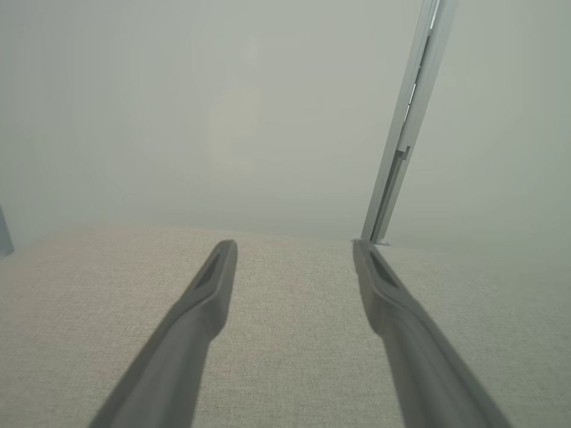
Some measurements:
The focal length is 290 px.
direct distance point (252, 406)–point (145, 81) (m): 0.62
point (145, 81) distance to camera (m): 0.59
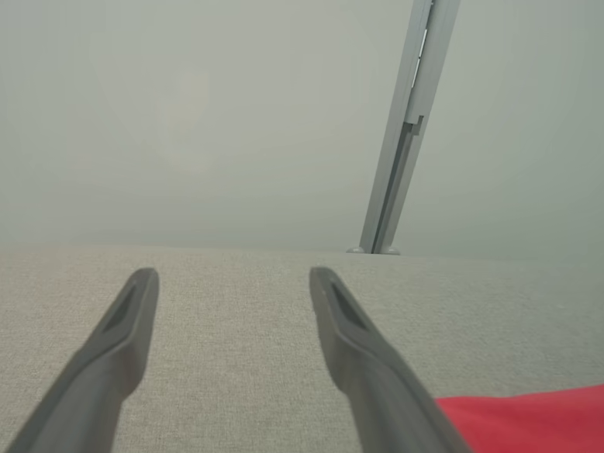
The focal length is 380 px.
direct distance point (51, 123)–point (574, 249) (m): 1.03
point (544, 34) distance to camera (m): 0.67
